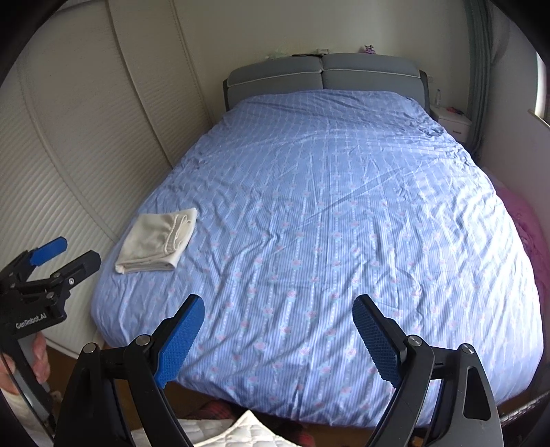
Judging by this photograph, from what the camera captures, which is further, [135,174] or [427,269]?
[135,174]

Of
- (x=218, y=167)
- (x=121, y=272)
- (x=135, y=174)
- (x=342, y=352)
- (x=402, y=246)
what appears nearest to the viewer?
(x=342, y=352)

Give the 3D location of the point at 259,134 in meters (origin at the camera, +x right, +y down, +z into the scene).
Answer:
(-0.113, -0.602, 1.170)

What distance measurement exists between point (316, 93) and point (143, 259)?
1636mm

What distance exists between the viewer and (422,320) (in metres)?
0.357

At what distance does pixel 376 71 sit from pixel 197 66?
1814 millimetres

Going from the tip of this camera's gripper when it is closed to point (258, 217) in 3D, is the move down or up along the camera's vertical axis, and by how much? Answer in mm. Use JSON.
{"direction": "up", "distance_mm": 96}

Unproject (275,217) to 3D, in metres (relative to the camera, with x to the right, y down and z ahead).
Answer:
(-0.010, -0.056, 0.693)

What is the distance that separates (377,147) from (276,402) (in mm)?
1066

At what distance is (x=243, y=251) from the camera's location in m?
0.619

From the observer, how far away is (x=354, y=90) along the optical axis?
4.545 ft

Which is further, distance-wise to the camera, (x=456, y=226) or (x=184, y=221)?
(x=184, y=221)

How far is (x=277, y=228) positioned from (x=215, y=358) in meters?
0.417

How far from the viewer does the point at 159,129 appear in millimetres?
1448

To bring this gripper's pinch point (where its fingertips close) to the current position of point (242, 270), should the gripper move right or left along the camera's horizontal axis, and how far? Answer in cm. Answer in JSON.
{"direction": "left", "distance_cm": 10.0}

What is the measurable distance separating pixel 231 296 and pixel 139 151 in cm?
147.3

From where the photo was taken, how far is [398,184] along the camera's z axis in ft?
2.290

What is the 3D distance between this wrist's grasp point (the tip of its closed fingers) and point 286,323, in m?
0.364

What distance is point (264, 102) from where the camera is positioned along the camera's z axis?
147.1cm

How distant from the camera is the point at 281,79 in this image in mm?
1495

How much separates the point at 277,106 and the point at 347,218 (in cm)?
121.7

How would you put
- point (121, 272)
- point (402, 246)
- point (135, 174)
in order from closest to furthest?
point (402, 246) → point (121, 272) → point (135, 174)

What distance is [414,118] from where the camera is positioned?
1104mm

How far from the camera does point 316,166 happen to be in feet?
2.763

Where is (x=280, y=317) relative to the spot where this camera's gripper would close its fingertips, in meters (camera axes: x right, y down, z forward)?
(0.005, 0.155, 0.337)

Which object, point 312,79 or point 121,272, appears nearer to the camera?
point 121,272

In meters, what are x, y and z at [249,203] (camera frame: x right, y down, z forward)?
(-0.106, -0.117, 0.775)
